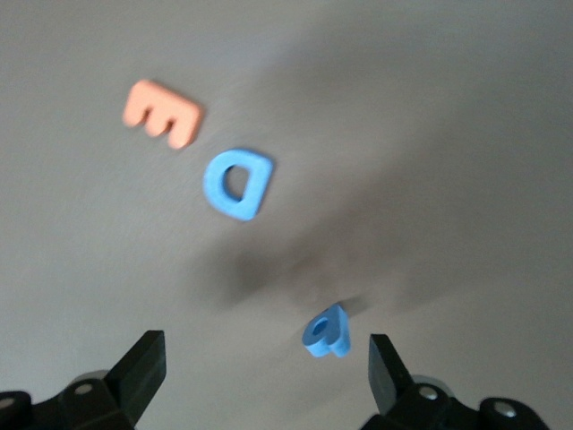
Query: Before approaching the small blue letter at pixel (243,208), how far must I move horizontally and vertically to be lined up? Measure in millimeters. Count right and up as positive.
Result: -12, 67
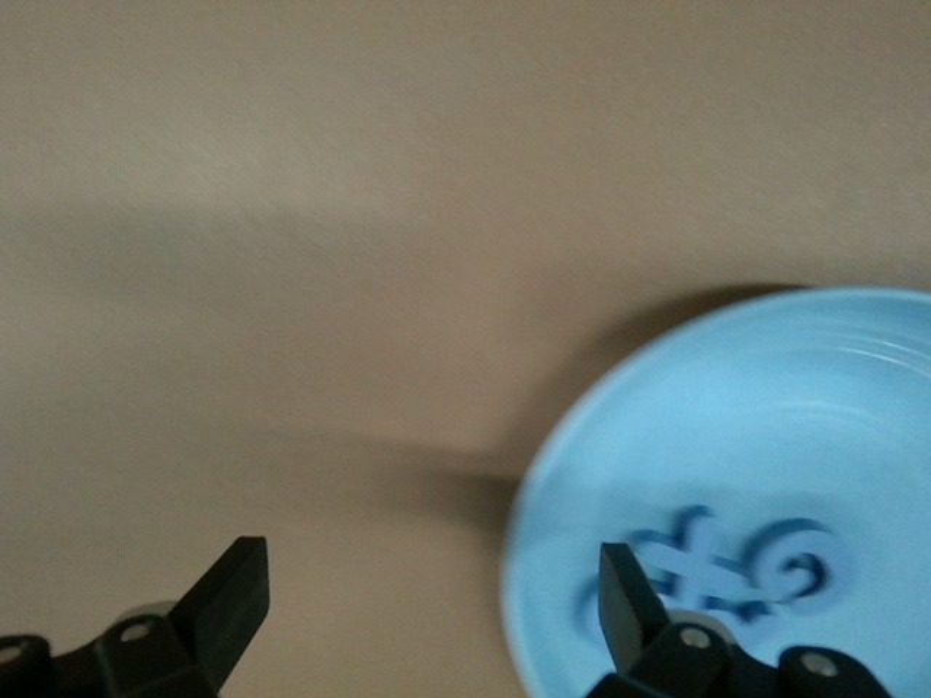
Query: Before approaching the blue plate at pixel (754,450), how far must I move horizontally and vertically to be lined up? Measure in millimeters. Positive means right and up.
Result: 107, 27
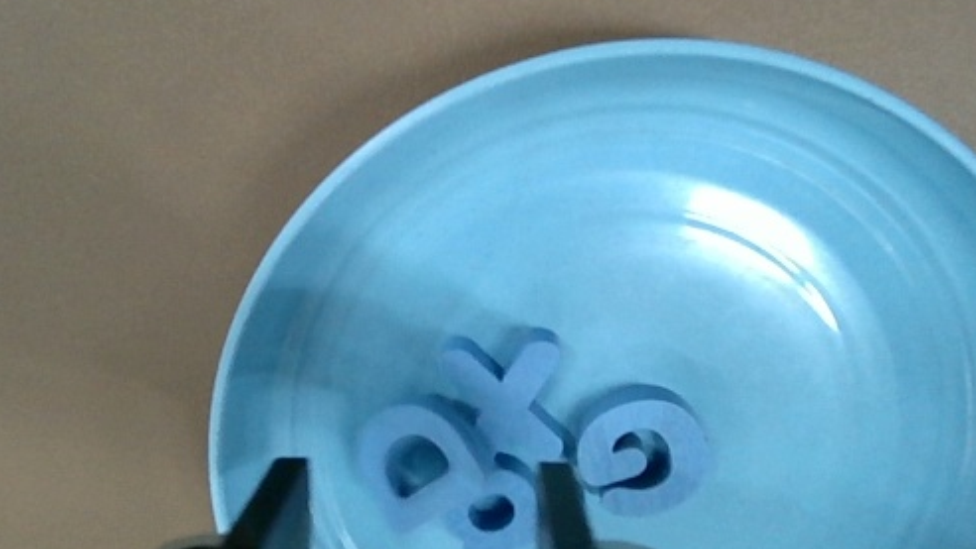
Query: Before approaching the blue plate at pixel (738,232), how far must I move horizontally and vertically to be lined up? Measure in millimeters. Count right and up as positive.
Result: 73, 60
